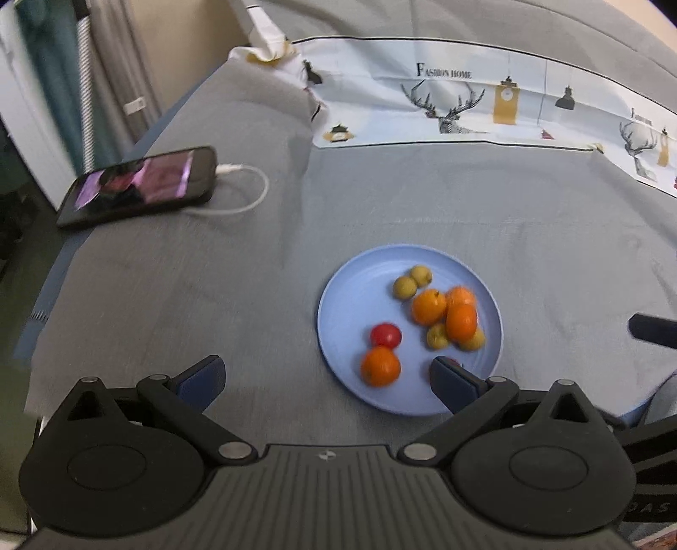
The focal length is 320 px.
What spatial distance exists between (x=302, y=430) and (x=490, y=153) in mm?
571

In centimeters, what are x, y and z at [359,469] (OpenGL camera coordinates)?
(0.6, -3.7, -5.5)

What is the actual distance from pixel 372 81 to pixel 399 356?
543 millimetres

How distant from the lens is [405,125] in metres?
0.58

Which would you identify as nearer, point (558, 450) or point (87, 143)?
point (558, 450)

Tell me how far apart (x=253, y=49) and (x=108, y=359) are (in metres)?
0.47

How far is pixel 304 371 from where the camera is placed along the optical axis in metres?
0.27

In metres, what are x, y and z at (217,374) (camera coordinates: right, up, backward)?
(-0.050, -0.040, -0.129)

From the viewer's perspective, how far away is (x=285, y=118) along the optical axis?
1.306ft

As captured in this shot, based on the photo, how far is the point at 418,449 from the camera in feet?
0.20

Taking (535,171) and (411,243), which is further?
(535,171)

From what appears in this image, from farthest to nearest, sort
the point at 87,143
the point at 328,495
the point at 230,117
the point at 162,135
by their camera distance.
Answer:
the point at 87,143
the point at 230,117
the point at 162,135
the point at 328,495

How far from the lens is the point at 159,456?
5.2 cm

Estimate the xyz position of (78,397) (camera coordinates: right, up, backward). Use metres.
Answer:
(-0.076, -0.034, -0.068)

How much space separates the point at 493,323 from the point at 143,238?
347 millimetres

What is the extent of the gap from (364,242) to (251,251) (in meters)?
0.17

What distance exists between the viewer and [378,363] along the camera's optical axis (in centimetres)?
27.7

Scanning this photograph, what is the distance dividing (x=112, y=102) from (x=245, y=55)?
44.6 cm

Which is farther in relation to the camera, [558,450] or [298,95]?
[298,95]

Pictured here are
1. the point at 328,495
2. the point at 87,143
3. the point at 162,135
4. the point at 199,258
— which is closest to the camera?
the point at 328,495

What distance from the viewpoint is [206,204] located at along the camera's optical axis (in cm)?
24.6

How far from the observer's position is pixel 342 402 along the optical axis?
276 millimetres

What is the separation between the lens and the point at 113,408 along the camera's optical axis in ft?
0.22
